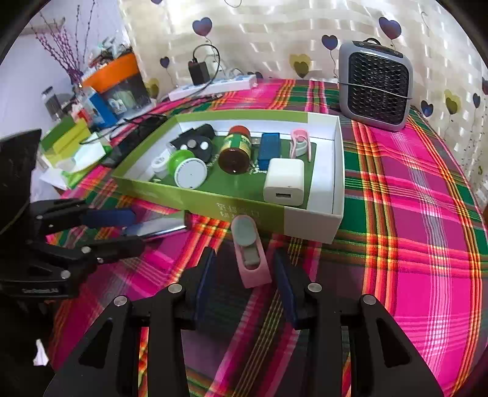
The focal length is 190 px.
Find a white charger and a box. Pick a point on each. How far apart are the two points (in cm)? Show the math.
White charger: at (283, 185), depth ≈ 14.3 cm
Box: at (316, 221), depth ≈ 11.1 cm
Gap in the image plane ≈ 2.9 cm
Depth gap = 14.3 - 11.1 = 3.2 cm
Straight-line distance = √(gap in the image plane² + depth gap²) = √(2.9² + 3.2²) = 4.3 cm
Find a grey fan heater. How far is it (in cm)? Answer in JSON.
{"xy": [375, 73], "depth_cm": 15.6}
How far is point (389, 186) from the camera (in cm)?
14.6
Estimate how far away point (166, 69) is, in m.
0.473
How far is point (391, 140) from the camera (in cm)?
19.3
